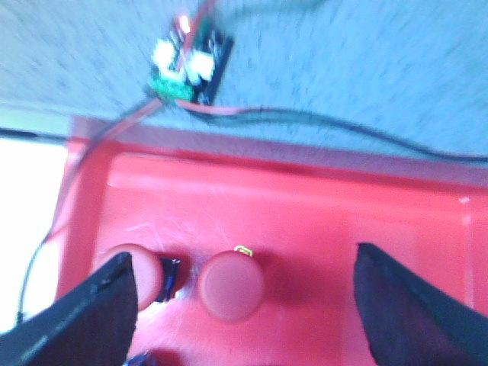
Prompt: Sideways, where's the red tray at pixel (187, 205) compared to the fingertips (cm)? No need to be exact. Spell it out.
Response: Left: five centimetres

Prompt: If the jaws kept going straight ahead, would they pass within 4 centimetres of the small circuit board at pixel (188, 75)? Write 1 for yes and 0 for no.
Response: 0

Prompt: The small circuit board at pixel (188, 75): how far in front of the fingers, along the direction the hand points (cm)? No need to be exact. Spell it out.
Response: Ten centimetres

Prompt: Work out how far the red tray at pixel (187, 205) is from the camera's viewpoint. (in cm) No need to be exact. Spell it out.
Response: Twenty-nine centimetres

